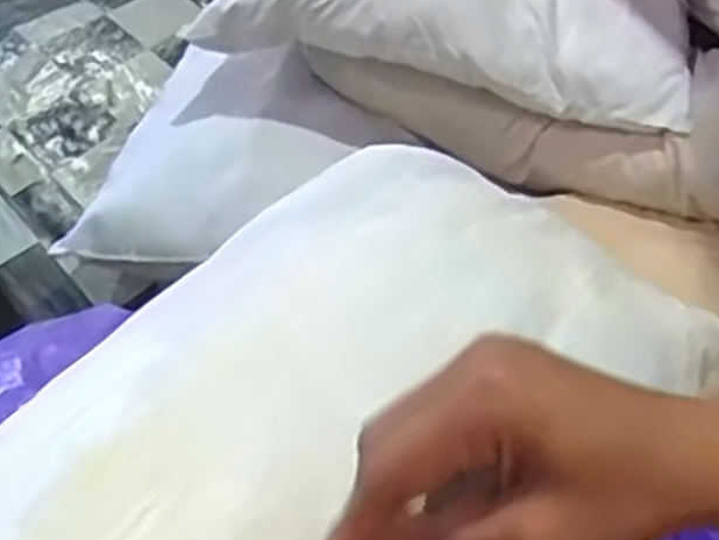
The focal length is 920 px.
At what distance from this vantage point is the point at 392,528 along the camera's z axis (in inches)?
11.64

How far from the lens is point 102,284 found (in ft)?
3.906

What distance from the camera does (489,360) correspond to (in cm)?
28.1

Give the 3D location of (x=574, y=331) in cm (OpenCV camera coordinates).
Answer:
(10.4, 3.0, 44.1)

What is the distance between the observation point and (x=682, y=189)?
107.9cm

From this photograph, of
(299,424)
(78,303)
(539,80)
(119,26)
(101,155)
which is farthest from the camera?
(119,26)

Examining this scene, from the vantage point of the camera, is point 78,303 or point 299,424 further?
point 78,303

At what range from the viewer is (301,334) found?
1.352ft

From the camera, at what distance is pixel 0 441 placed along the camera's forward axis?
14.63 inches

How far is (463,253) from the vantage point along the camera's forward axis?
46.8cm

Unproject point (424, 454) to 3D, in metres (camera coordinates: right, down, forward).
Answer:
(0.020, 0.056, 0.283)

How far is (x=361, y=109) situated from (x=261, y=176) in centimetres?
19.8

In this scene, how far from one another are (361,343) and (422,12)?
28.48 inches

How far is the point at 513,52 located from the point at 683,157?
0.235 meters

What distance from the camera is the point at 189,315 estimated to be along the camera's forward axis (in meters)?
0.416

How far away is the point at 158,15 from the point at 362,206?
116.8 cm

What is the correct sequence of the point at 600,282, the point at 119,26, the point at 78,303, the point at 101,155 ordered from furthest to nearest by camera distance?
the point at 119,26 > the point at 101,155 > the point at 78,303 > the point at 600,282

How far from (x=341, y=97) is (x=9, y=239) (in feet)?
1.553

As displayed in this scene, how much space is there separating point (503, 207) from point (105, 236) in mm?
694

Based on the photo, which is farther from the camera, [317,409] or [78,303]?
[78,303]

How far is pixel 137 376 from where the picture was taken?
1.260 feet

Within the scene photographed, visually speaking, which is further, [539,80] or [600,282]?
[539,80]

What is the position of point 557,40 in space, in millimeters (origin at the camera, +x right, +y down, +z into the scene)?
(237, -274, 1074)
